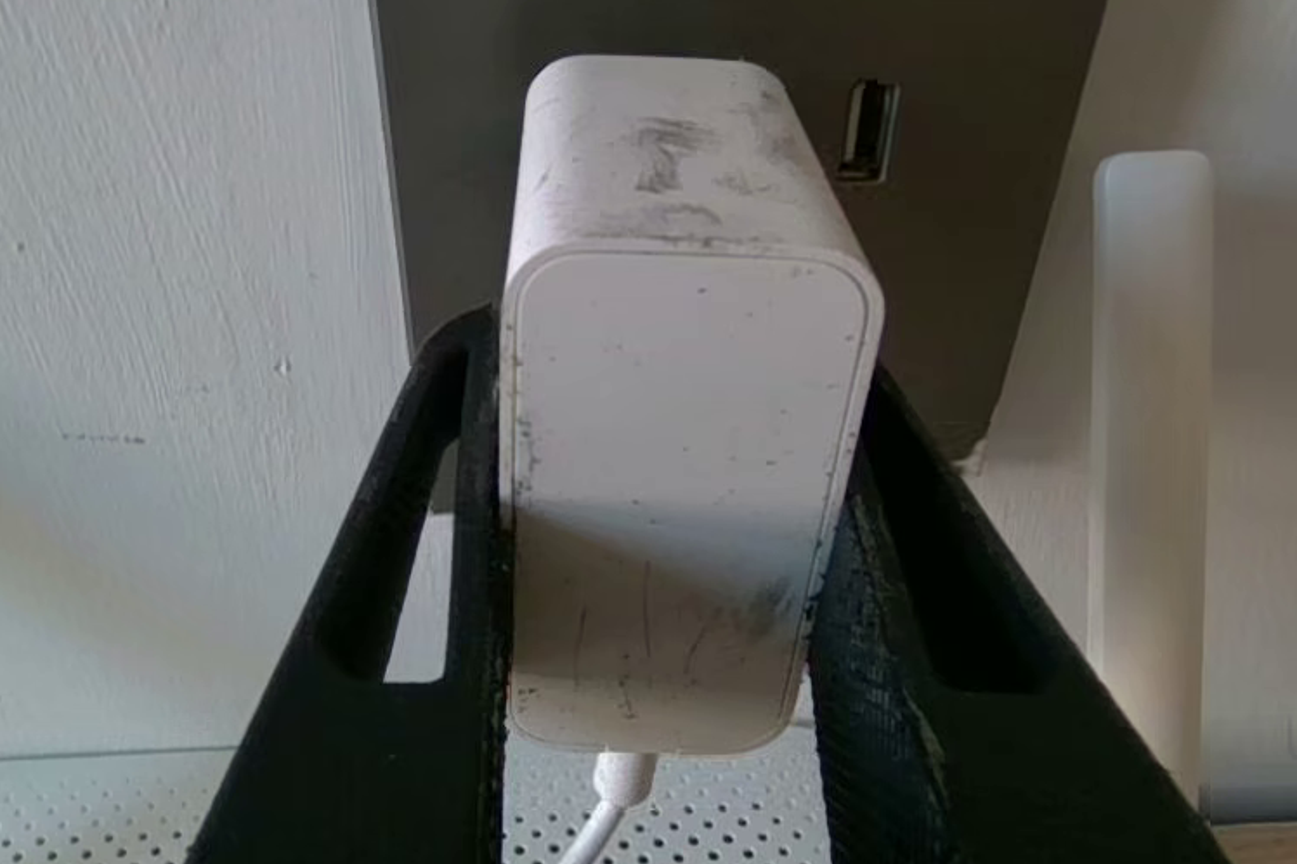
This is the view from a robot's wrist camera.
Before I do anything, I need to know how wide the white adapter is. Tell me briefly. Best guess: 1.2 inches.
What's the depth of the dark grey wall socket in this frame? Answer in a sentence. I'd say 5.3 inches.
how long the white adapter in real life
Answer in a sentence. It's 2.9 inches long.
